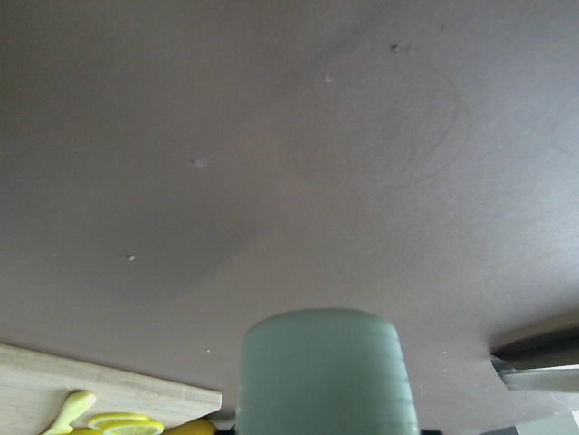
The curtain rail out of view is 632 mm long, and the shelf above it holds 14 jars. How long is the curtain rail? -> 632 mm
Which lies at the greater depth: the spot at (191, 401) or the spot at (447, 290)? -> The spot at (191, 401)
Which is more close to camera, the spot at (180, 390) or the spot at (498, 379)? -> The spot at (180, 390)
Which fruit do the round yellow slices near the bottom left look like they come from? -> Lemon
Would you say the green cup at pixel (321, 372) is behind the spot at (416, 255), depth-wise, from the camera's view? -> No
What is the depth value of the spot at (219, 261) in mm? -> 248 mm
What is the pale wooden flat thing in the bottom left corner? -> A cutting board
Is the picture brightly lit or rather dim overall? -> Rather dim
